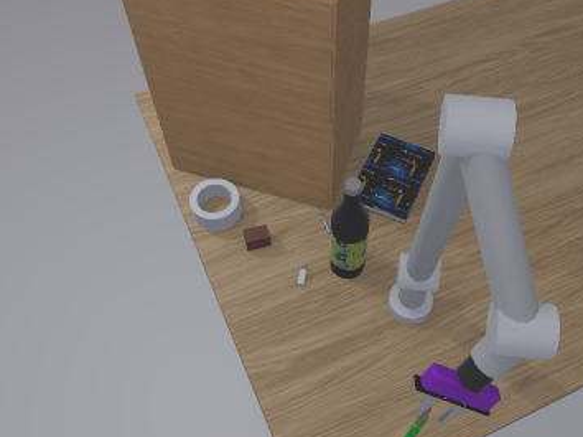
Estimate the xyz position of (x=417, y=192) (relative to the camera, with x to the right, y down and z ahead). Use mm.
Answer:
(290, -61, 1553)

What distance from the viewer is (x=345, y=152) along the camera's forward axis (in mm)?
1532

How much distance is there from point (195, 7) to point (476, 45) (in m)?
0.94

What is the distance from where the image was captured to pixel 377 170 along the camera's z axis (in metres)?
1.59

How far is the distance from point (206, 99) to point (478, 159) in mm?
745

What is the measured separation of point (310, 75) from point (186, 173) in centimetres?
52.0

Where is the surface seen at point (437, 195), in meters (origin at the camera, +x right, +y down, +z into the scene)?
(0.197, -0.031, 0.912)

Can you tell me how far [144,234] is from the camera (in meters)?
2.38

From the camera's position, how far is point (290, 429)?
1298mm

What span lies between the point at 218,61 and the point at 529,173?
31.33 inches

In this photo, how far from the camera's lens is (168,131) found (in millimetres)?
1508

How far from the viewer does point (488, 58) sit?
1798mm

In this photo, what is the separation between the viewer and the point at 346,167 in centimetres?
161.7

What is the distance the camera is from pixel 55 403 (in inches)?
82.09

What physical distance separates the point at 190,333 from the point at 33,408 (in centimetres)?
48.3

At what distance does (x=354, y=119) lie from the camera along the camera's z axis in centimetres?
154.7

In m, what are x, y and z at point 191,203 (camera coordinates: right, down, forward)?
(-0.215, -0.032, 1.522)
